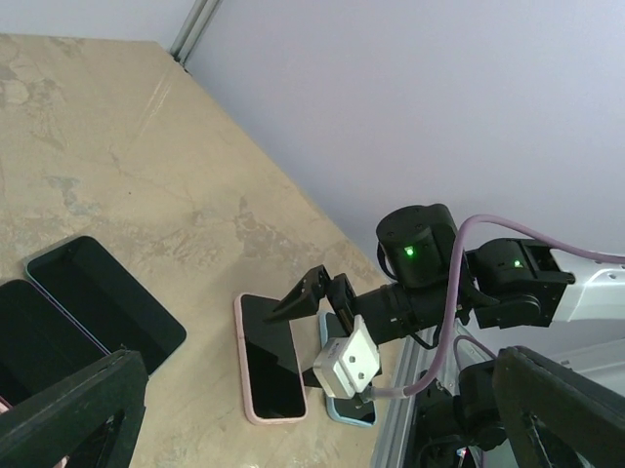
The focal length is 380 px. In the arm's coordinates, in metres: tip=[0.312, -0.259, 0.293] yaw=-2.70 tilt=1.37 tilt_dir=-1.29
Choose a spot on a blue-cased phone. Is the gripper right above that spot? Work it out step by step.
Blue-cased phone: pixel (342, 409)
Spot straight below the gripper: below the image
Error right in the image ≈ 0.246 m
Error up in the image ≈ 0.163 m
Image right, in the arm's axes = (cos(yaw), sin(yaw)) = (cos(-2.70), sin(-2.70)) = (-0.904, -0.427)
Image up, in the arm's axes = (-sin(yaw), cos(yaw)) = (0.427, -0.904)
Move = error right × image right + error up × image up = 0.246 × (-0.904, -0.427) + 0.163 × (0.427, -0.904) = (-0.153, -0.252) m
Target = tip + move = (0.312, -0.259) + (-0.153, -0.252) = (0.159, -0.511) m
Distance to move = √((-0.153)² + (-0.252)²) = 0.295 m
Lined up (within 0.02 m)? 0.295 ≥ 0.02, so no
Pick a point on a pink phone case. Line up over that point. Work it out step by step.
Pink phone case: pixel (250, 414)
Spot straight below the gripper: below the image
Error right in the image ≈ 0.127 m
Error up in the image ≈ 0.125 m
Image right, in the arm's axes = (cos(yaw), sin(yaw)) = (cos(-2.70), sin(-2.70)) = (-0.904, -0.427)
Image up, in the arm's axes = (-sin(yaw), cos(yaw)) = (0.427, -0.904)
Move = error right × image right + error up × image up = 0.127 × (-0.904, -0.427) + 0.125 × (0.427, -0.904) = (-0.061, -0.167) m
Target = tip + move = (0.312, -0.259) + (-0.061, -0.167) = (0.251, -0.426) m
Distance to move = √((-0.061)² + (-0.167)²) = 0.178 m
Lined up before moving (within 0.02 m)? 0.178 ≥ 0.02, so no
